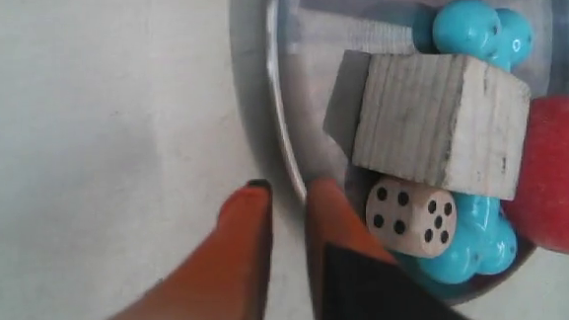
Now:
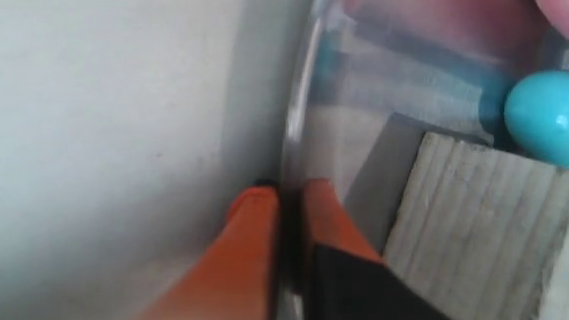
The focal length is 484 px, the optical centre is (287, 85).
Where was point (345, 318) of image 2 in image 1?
on the gripper
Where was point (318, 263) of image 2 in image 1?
on the gripper
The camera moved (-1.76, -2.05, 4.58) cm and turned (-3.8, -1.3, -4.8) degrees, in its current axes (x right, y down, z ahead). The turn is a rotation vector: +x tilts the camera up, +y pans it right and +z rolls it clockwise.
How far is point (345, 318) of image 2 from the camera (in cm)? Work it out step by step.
Match in image 1: it moves with the camera, so can't triangulate
Estimated depth: about 6.4 cm
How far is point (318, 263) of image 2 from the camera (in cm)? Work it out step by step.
Match in image 1: it moves with the camera, so can't triangulate
Estimated depth: about 8.0 cm
